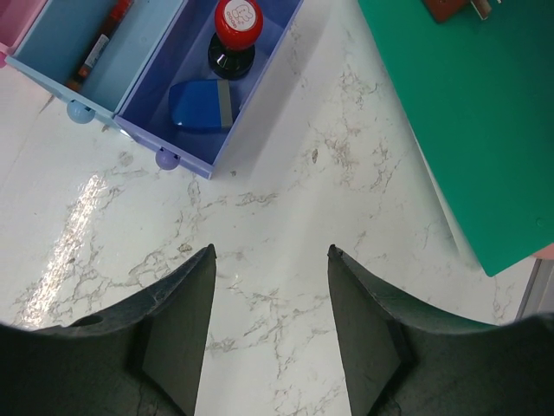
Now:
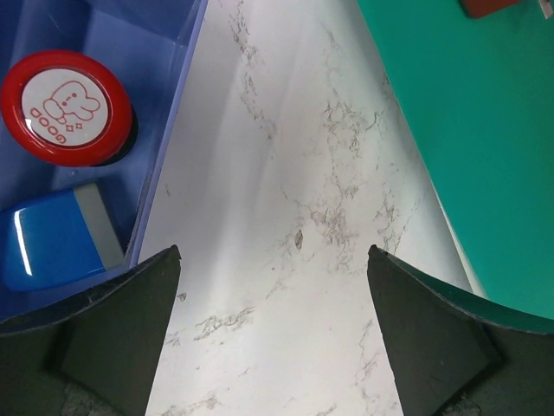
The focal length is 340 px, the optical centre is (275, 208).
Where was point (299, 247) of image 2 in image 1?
[314, 160]
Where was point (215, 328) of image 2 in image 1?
[250, 201]
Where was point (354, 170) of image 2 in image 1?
[358, 117]
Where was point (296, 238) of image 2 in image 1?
[313, 154]
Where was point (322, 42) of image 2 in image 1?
[342, 36]
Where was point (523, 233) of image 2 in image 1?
[484, 172]
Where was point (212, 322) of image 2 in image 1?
[249, 196]
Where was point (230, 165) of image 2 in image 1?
[276, 98]
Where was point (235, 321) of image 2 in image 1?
[264, 201]
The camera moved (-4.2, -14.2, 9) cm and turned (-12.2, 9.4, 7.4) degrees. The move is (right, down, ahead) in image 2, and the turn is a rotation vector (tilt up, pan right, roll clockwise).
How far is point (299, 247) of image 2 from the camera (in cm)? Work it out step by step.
Match in image 1: (314, 160)
Lens distortion: small
Corrected for the turn = (314, 160) rotated by (12.2, -9.4, -7.4) degrees = (247, 82)
Shift in y = 82 - 247 = -165 px
Pixels from centre = 82 - 208 = -126 px
Depth = (focal length · move down - pixels from centre · move ahead) / shift = (340 · (-14.2) - (-126) · 9) / (-165) = (-4828 - (-1134)) / (-165) = -3694 / (-165) = 22.4 cm
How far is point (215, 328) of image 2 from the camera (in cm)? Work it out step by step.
Match in image 1: (250, 201)
Lens distortion: small
Corrected for the turn = (250, 201) rotated by (12.2, -9.4, -7.4) degrees = (186, 133)
Shift in y = 133 - 328 = -195 px
Pixels from centre = 133 - 208 = -75 px
Depth = (focal length · move down - pixels from centre · move ahead) / shift = (340 · (-14.2) - (-75) · 9) / (-195) = (-4828 - (-675)) / (-195) = -4153 / (-195) = 21.3 cm
